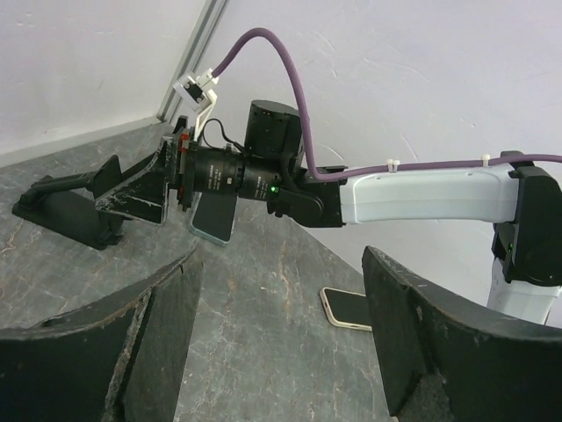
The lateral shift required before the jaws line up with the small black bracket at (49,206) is 30 centimeters left.
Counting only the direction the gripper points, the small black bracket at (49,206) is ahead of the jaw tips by 20 centimeters.
